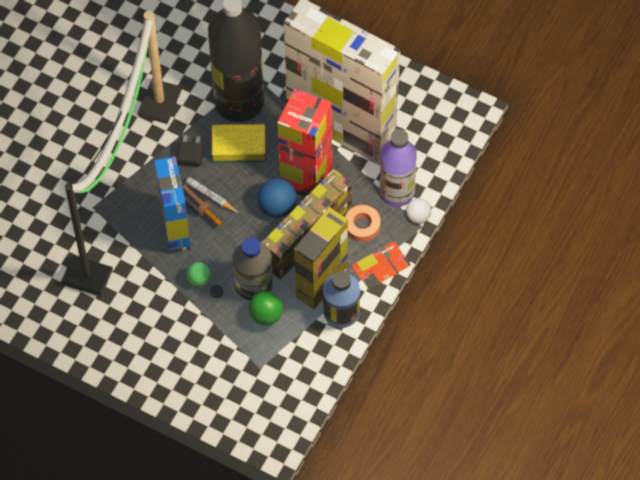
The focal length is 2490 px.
In this picture, how far from the camera is the box at (320, 256)?
A. 231 centimetres
B. 400 centimetres
C. 134 centimetres
B
Need depth of pixel (504, 347) from the camera.
A. 1017 centimetres
B. 480 centimetres
B
How far is the ball at (198, 274) from where the picture was taken?
A. 413 centimetres
B. 236 centimetres
A
Can you tell if the bottle at (341, 300) is more than 200 centimetres away from the camera?
A. Yes
B. No
A
Estimate the camera's range to pixel (379, 271).
A. 591 centimetres
B. 295 centimetres
C. 209 centimetres
D. 418 centimetres
D
Estimate depth: pixel (65, 282).
A. 416 centimetres
B. 200 centimetres
A
How far away does pixel (277, 184) sit from the point where this was shot?
A. 761 centimetres
B. 418 centimetres
C. 1384 centimetres
B
